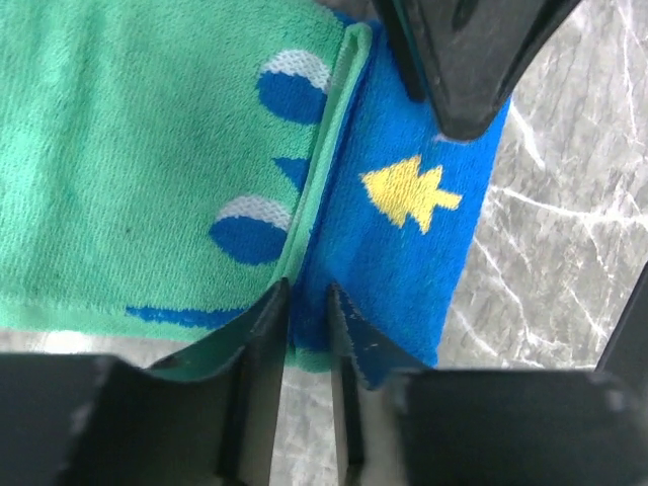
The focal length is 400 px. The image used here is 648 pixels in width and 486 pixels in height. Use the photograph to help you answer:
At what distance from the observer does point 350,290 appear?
0.483 feet

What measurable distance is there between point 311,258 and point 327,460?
0.106 meters

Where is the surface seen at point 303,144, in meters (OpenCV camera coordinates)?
(-0.007, -0.036, 0.139)

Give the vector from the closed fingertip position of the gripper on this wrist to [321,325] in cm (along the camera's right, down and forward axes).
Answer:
(0.5, 1.2, -0.1)

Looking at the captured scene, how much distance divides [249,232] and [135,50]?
66 mm

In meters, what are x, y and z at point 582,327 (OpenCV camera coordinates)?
(0.149, 0.047, 0.225)

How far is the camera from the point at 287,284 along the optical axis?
0.141m

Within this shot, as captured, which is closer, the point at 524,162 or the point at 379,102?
the point at 379,102

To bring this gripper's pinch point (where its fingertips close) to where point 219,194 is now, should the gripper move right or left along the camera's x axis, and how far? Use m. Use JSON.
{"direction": "left", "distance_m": 0.030}

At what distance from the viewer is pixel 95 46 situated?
0.114 metres

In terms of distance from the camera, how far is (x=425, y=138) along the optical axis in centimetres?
14.3

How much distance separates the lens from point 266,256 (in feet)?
0.477

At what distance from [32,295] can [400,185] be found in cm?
12.7

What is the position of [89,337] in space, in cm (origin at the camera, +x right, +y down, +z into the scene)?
(-8.3, 3.3, 13.9)

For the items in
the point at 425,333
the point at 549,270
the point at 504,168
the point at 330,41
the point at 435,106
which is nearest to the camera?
the point at 435,106

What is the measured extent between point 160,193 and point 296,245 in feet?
0.160

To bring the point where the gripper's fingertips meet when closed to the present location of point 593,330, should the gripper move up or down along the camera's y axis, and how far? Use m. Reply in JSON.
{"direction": "down", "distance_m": 0.032}

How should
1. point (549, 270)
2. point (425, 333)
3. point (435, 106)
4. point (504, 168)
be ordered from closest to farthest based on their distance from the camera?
1. point (435, 106)
2. point (425, 333)
3. point (504, 168)
4. point (549, 270)

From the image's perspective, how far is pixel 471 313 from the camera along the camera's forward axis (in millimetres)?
195

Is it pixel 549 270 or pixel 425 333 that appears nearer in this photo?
pixel 425 333

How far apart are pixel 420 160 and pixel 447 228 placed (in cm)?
2.8

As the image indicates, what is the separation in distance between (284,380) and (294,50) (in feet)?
0.421

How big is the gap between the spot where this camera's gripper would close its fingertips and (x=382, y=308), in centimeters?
2.9

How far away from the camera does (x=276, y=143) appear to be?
5.40 inches

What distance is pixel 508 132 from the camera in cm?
17.7

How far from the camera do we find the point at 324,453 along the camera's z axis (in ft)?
0.607

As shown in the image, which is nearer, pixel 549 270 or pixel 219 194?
pixel 219 194
